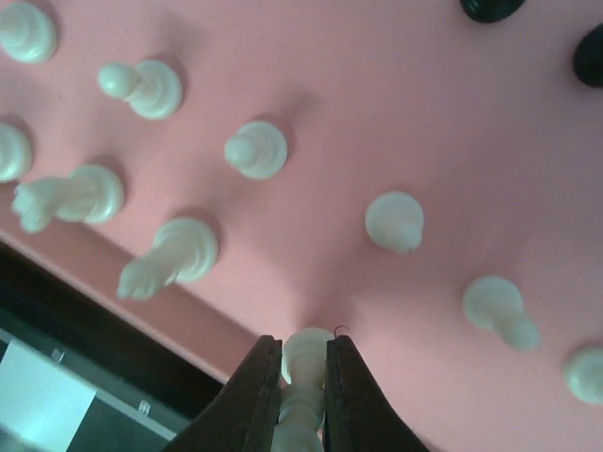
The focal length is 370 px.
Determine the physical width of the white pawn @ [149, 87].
roughly 0.014 metres

